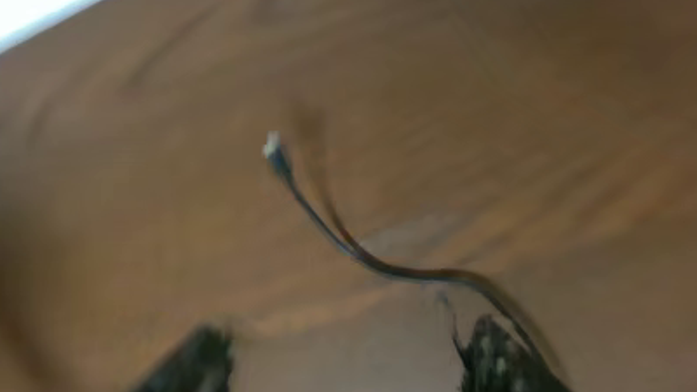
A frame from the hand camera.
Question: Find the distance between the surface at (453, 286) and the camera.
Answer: About 0.390 m.

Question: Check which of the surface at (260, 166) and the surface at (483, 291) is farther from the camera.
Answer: The surface at (260, 166).

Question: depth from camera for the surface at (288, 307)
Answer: About 0.418 m.

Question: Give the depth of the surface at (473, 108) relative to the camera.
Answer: About 0.407 m.

